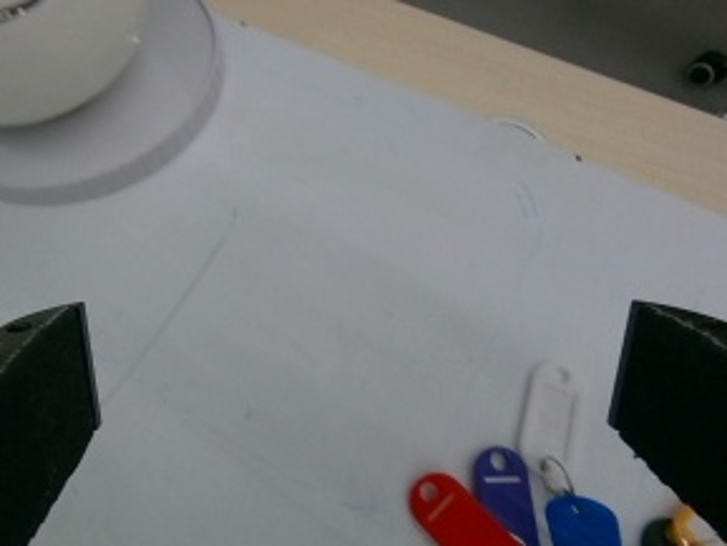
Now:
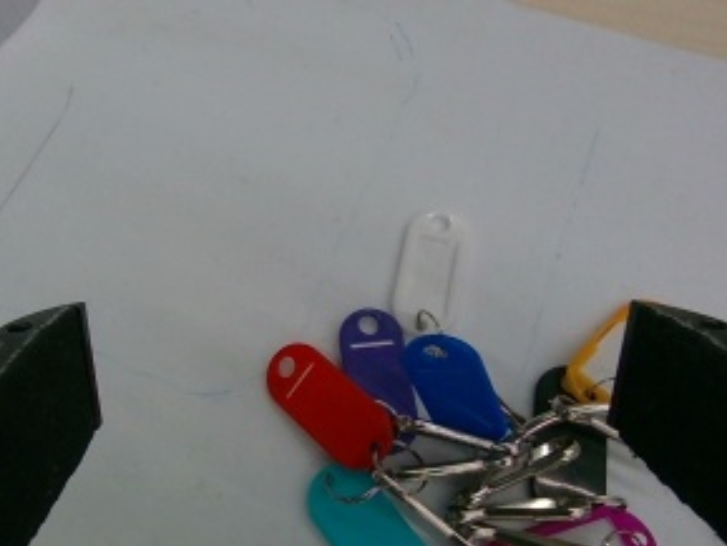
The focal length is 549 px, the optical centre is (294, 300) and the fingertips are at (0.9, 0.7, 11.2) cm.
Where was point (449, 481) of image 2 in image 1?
out of view
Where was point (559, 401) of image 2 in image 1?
out of view
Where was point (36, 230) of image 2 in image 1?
[203, 338]
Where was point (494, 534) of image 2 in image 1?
out of view
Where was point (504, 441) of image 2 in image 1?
out of view
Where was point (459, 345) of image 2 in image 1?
[600, 509]
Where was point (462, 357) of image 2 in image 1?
[598, 518]
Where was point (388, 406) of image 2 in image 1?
[520, 540]
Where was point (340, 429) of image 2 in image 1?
out of view
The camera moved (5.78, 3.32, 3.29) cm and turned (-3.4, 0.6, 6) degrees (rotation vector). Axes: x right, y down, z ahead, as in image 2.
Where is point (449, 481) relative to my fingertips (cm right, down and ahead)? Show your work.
In image 1: out of view, so can't triangulate
Estimated depth ≈ 16.6 cm
Right of the camera = (x - centre x) * depth / focal length = (449 - 294) * 16.6 / 549 = 4.7 cm
Down from the camera = (y - centre y) * depth / focal length = (481 - 300) * 16.6 / 549 = 5.5 cm
Offset = (right, down, depth) - fingertips = (4.7, 5.5, 16.6) - (0.9, 0.7, 11.2) = (3.8, 4.8, 5.4) cm
Is that point where the fingertips would close? no
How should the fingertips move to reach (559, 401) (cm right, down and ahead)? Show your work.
In image 1: out of view, so can't triangulate
Estimated depth ≈ 16.3 cm
Right of the camera = (x - centre x) * depth / focal length = (559 - 294) * 16.3 / 549 = 7.9 cm
Down from the camera = (y - centre y) * depth / focal length = (401 - 300) * 16.3 / 549 = 3.0 cm
Offset = (right, down, depth) - fingertips = (7.9, 3.0, 16.3) - (0.9, 0.7, 11.2) = (7.0, 2.3, 5.1) cm
Is that point where the fingertips would close? no
